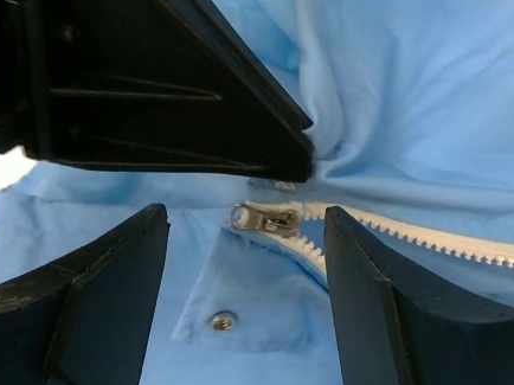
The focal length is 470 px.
Sideways adjustment for the white zipper teeth near <464, 250>?
(A) right by 3in
(B) left by 3in
A
Does the metal zipper slider near <268, 219> lie closer than 2in to the tips of the claw?
(A) No
(B) Yes
B
